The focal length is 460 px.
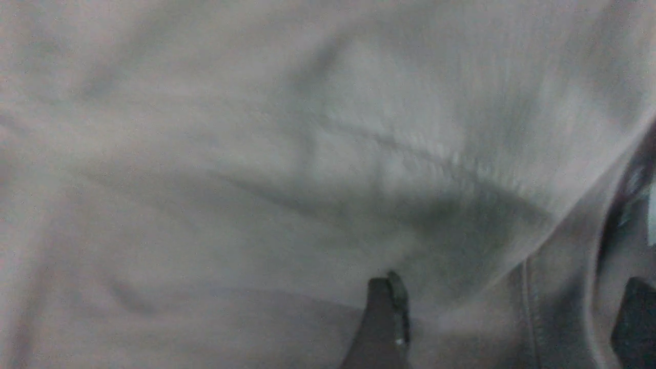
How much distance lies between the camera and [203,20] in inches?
6.49

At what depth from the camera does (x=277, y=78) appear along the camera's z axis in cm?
16.5

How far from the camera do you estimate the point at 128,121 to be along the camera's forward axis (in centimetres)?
17.1

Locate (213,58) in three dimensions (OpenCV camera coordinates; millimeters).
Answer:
(-45, -48, 167)

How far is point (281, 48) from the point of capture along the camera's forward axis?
0.16 metres

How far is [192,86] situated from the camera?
0.554 feet

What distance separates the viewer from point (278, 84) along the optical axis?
16.5 cm

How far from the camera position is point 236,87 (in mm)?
168

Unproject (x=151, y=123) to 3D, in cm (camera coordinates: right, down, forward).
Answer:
(-6.8, -2.5, 17.0)

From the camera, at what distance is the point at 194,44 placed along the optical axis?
167mm

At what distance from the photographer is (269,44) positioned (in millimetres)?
164
